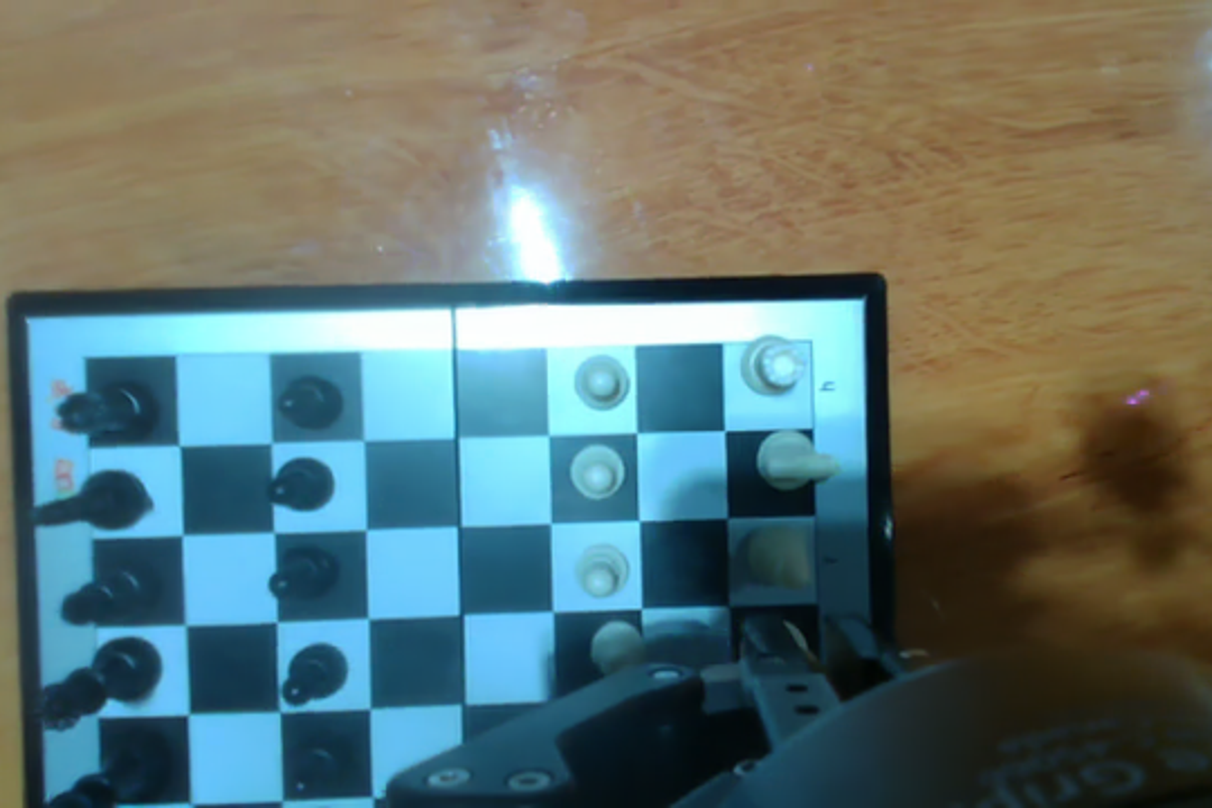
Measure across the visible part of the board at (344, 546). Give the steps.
Real span ≈ 21.8 cm
Opposite edges: (19, 554), (885, 535)
Span in the image = √((885 - 19)² + (554 - 535)²) = 866 px
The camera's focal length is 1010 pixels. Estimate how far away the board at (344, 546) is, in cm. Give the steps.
Depth = focal length · real span / span in the image = 1010 · 21.8 / 866 = 25.4 cm
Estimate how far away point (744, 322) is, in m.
0.258
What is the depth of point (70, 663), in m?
0.253
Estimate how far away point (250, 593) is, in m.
0.255
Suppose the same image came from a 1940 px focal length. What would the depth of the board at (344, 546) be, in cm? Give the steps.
Depth = focal length · real span / span in the image = 1940 · 21.8 / 866 = 48.8 cm
